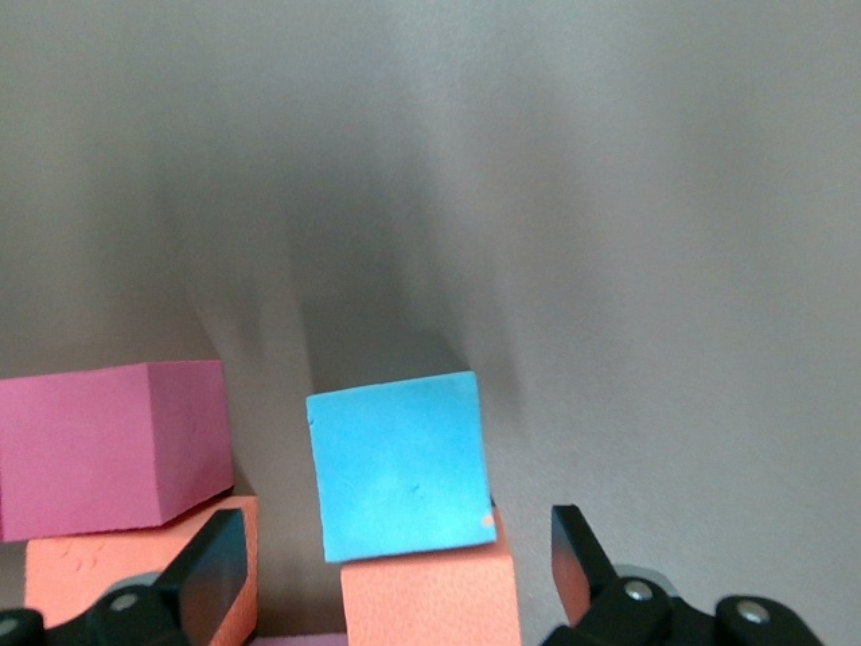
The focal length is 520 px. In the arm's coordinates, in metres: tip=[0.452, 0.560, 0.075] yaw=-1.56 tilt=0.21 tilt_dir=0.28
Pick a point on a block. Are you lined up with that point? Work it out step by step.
Block: pixel (109, 450)
Spot straight below the gripper: (399, 514)
Offset right in the picture: about -0.108 m
Offset up in the picture: about 0.018 m
Picture right, in the arm's axes = (cos(yaw), sin(yaw)) = (cos(-1.56), sin(-1.56)) = (0.011, -1.000)
Picture up, in the arm's axes = (-sin(yaw), cos(yaw)) = (1.000, 0.011)
Move = offset right * picture right + offset up * picture up = -0.108 * (0.011, -1.000) + 0.018 * (1.000, 0.011) = (0.017, 0.108) m
Target = tip + move = (0.452, 0.560) + (0.017, 0.108) = (0.469, 0.668) m
Length of the move = sqrt(0.017^2 + 0.108^2) = 0.109 m
Lined up (within 0.02 m)? 0.109 >= 0.02, so no
